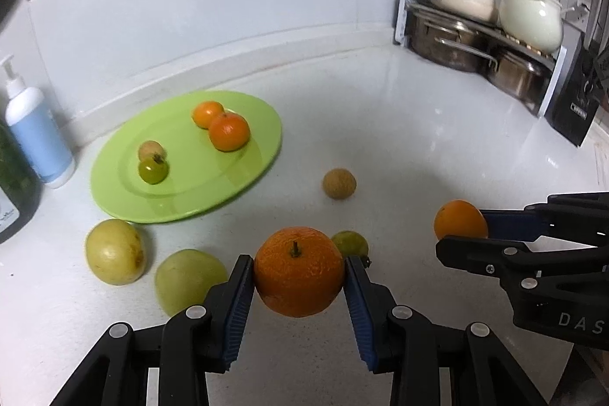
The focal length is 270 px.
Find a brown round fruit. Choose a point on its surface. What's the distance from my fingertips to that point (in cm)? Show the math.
Where the fingertips would meet: at (298, 263), depth ≈ 13.1 cm
Brown round fruit: at (339, 183), depth ≈ 21.6 cm
Ahead = object depth − fingertip depth = 21.6 − 13.1 = 8.5 cm
Right of the fingertips ≈ 3.3 cm
Down from the fingertips ≈ -4.3 cm
Distance = √(ahead² + right² + down²) = √(8.5² + 3.3² + (-4.3)²) = 10.1 cm
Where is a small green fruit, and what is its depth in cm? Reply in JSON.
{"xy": [153, 170], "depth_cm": 22.4}
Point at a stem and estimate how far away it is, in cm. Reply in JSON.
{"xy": [296, 251], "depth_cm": 10.3}
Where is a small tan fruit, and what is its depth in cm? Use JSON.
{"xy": [151, 148], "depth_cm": 24.3}
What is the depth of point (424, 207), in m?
0.223
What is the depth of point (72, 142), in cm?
29.1
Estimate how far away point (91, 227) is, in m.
0.208
